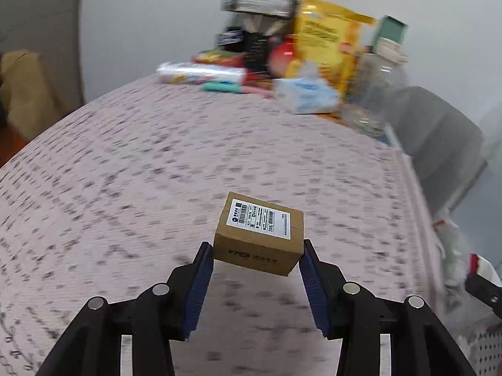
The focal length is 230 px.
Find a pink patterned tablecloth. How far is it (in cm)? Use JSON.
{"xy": [143, 182], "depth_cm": 24.1}
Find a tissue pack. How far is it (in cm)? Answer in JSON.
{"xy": [306, 95], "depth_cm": 42.9}
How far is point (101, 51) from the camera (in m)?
1.02
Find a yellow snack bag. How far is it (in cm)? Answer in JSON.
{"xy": [328, 45], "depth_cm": 51.0}
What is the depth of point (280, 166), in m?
0.31
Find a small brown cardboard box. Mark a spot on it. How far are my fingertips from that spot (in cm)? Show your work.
Where the fingertips would meet: at (253, 248), depth ~ 13.1 cm
Small brown cardboard box: at (260, 237), depth ~ 11.1 cm
Forward = object depth - fingertip depth = 11.1 - 13.1 = -2.0 cm
Right of the fingertips ~ 0.3 cm
Down from the fingertips ~ -1.1 cm
Total distance = sqrt(forward**2 + right**2 + down**2) = sqrt((-2.0)**2 + 0.3**2 + (-1.1)**2) = 2.3 cm
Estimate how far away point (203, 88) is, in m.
0.47
